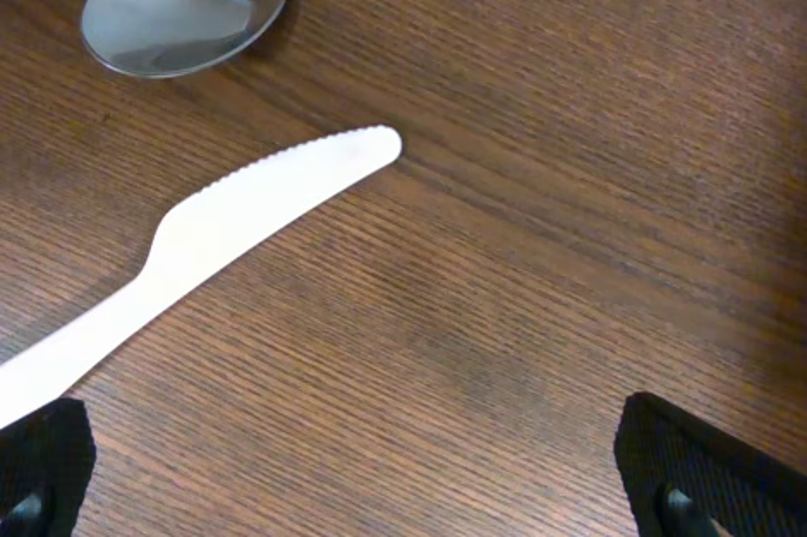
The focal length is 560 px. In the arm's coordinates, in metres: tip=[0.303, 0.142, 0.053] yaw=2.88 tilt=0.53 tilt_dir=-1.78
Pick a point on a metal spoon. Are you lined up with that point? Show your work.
Metal spoon: at (188, 2)
Where the gripper would land: (362, 363)
Gap right in the image ≈ -0.048 m
Gap up in the image ≈ 0.099 m
Image right, in the arm's axes = (cos(yaw), sin(yaw)) = (cos(2.88), sin(2.88)) = (-0.966, 0.259)
Image up, in the arm's axes = (-sin(yaw), cos(yaw)) = (-0.259, -0.966)
Move = gap right * image right + gap up * image up = -0.048 * (-0.966, 0.259) + 0.099 * (-0.259, -0.966) = (0.021, -0.108) m
Goal = tip + move = (0.303, 0.142) + (0.021, -0.108) = (0.324, 0.034) m
Distance to move = sqrt(0.021^2 + (-0.108)^2) = 0.110 m
Lined up (within 0.02 m)? 0.110 >= 0.02, so no
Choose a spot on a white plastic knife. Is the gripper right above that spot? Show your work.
White plastic knife: at (244, 208)
Where the gripper would land: (362, 363)
Gap right in the image ≈ -0.035 m
Gap up in the image ≈ 0.045 m
Image right, in the arm's axes = (cos(yaw), sin(yaw)) = (cos(2.88), sin(2.88)) = (-0.966, 0.259)
Image up, in the arm's axes = (-sin(yaw), cos(yaw)) = (-0.259, -0.966)
Move = gap right * image right + gap up * image up = -0.035 * (-0.966, 0.259) + 0.045 * (-0.259, -0.966) = (0.022, -0.053) m
Goal = tip + move = (0.303, 0.142) + (0.022, -0.053) = (0.325, 0.089) m
Distance to move = sqrt(0.022^2 + (-0.053)^2) = 0.057 m
Lined up (within 0.02 m)? 0.057 >= 0.02, so no
